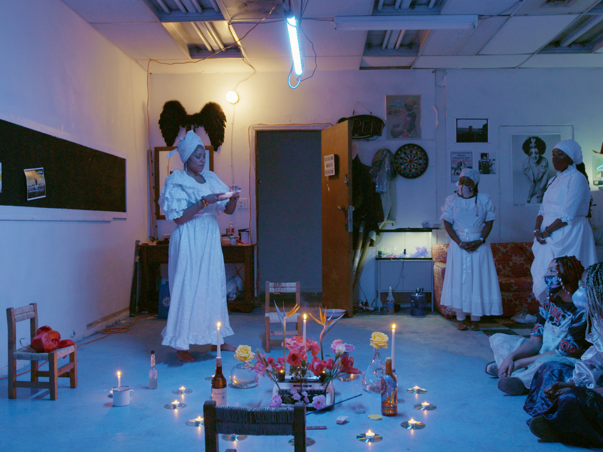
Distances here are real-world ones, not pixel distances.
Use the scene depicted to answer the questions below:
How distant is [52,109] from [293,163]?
463 centimetres

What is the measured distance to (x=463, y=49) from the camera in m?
6.14

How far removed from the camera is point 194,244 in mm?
4066

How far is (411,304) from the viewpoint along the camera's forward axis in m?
6.21

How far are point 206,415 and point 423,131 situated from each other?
613 cm

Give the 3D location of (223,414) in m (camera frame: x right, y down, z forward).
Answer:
(-0.21, 0.50, 1.34)

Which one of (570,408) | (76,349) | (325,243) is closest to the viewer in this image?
(570,408)

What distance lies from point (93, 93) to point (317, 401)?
4100mm

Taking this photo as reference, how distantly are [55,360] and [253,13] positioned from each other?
372cm

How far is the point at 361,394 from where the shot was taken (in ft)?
10.7

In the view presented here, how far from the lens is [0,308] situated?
3764 millimetres

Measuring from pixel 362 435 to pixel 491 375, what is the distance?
149 cm

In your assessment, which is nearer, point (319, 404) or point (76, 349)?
point (319, 404)

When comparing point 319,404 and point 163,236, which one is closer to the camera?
point 319,404

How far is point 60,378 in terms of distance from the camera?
3.75 m

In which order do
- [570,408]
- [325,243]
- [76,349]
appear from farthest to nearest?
[325,243] > [76,349] > [570,408]

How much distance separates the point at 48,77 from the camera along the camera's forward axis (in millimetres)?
4436

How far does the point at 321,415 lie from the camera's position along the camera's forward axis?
115 inches

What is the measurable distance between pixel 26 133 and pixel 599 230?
6.42m

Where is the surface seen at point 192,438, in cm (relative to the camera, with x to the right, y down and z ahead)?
(-58, 112, 268)

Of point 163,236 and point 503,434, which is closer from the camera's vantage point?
point 503,434

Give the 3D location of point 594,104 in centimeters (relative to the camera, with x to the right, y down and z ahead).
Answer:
(398, -165, 681)

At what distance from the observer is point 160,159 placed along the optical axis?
6.89 meters
